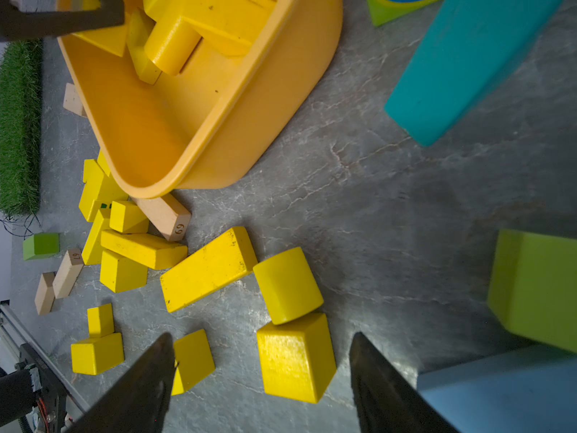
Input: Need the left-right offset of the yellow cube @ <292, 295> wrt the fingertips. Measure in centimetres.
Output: right 1.6 cm
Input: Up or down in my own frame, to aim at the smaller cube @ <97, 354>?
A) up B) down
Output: B)
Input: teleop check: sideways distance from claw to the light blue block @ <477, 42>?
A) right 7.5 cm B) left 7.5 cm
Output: A)
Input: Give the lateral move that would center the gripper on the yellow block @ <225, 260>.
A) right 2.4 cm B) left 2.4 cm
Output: B)
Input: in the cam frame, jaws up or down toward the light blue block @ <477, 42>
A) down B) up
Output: B)
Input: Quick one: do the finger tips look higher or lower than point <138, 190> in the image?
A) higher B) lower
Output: B)
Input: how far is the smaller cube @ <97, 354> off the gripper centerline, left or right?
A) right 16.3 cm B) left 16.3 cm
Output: B)
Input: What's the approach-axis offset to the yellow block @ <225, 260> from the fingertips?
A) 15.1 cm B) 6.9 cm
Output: B)
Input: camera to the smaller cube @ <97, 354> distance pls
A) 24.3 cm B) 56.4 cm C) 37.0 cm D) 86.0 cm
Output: A)
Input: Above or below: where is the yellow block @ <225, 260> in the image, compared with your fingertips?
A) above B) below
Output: A)
